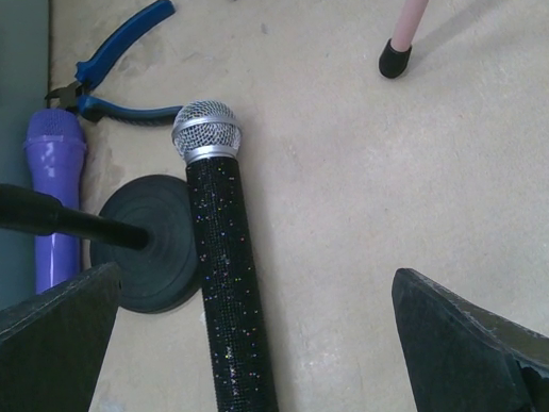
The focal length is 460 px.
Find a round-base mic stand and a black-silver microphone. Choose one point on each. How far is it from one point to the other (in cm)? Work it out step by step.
Round-base mic stand: at (138, 233), depth ≈ 34.2 cm
Black-silver microphone: at (204, 130), depth ≈ 32.2 cm
Difference in the image plane ≈ 9.1 cm
Depth difference = 34.2 - 32.2 = 2.0 cm
Distance = √(difference in the image plane² + depth difference²) = √(9.1² + 2.0²) = 9.3 cm
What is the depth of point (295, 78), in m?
0.361
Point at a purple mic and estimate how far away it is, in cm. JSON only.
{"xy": [54, 144], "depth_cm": 37.4}
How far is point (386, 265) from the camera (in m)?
0.305
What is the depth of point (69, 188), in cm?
38.2
